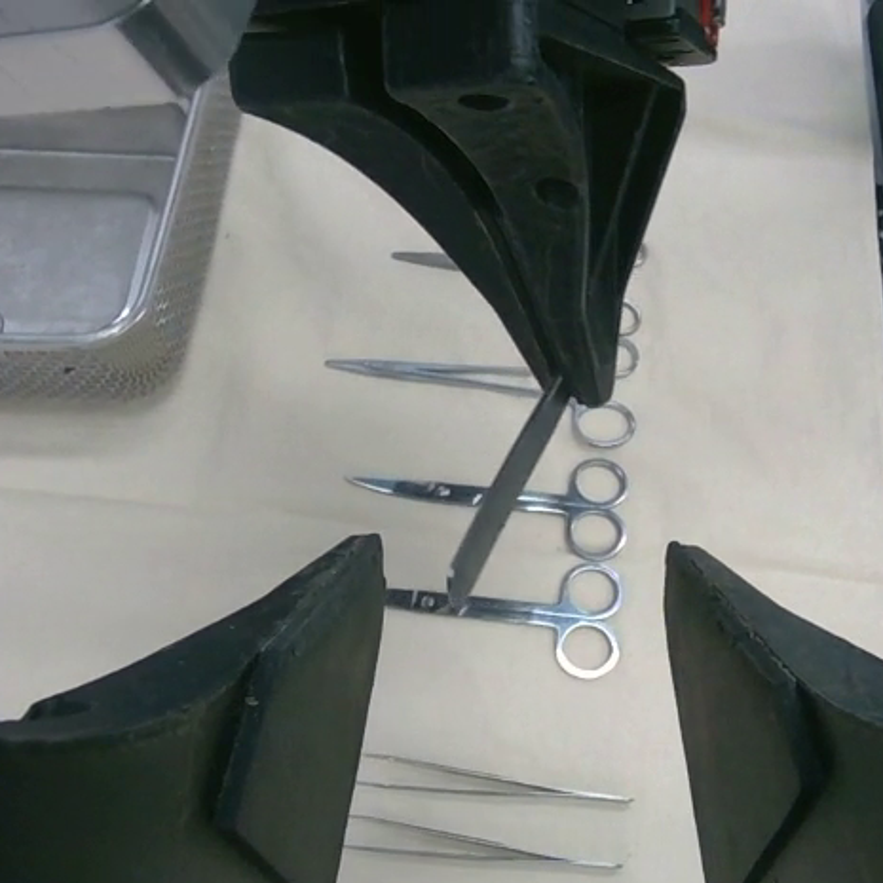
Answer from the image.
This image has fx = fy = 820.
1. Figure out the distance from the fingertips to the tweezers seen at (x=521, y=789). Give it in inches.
9.2 inches.
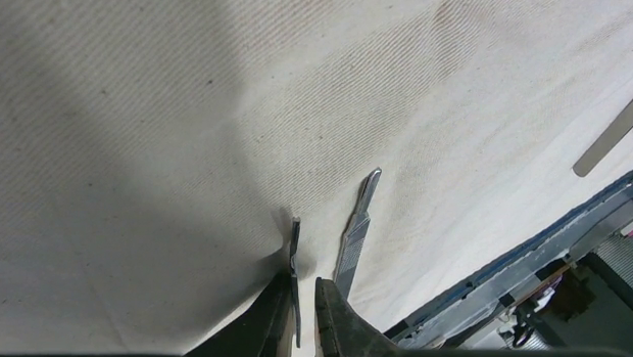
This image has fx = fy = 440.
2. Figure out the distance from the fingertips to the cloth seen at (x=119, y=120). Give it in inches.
3.8 inches.
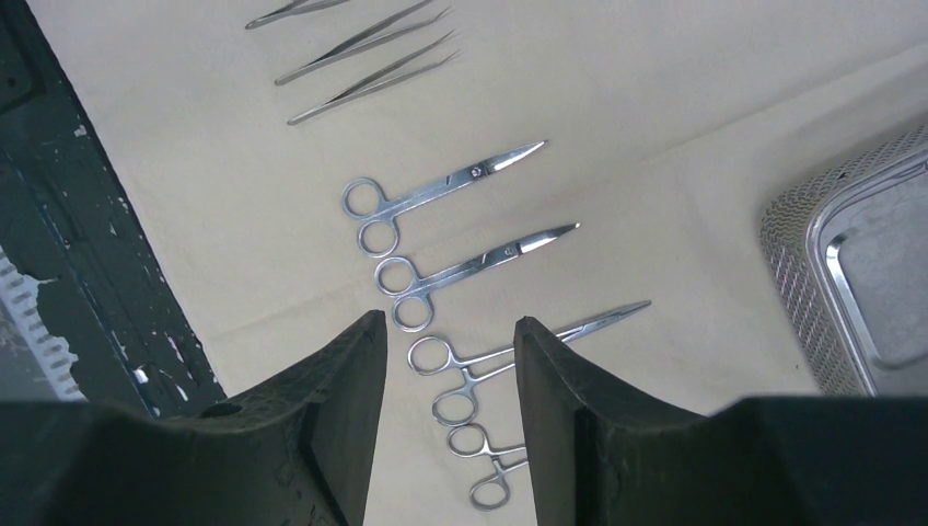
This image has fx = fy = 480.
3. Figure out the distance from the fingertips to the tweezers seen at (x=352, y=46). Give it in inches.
8.7 inches.
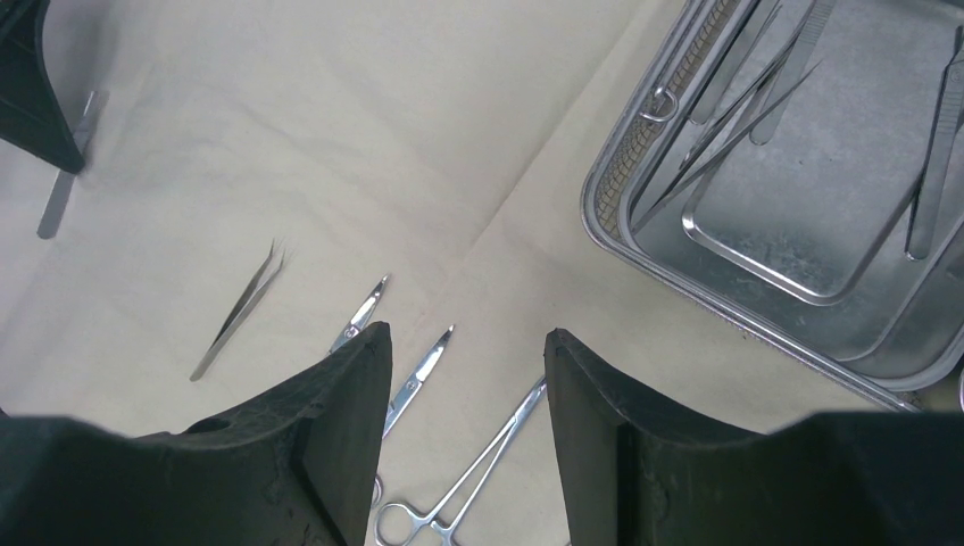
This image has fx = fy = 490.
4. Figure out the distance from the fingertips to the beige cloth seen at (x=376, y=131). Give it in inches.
9.0 inches.
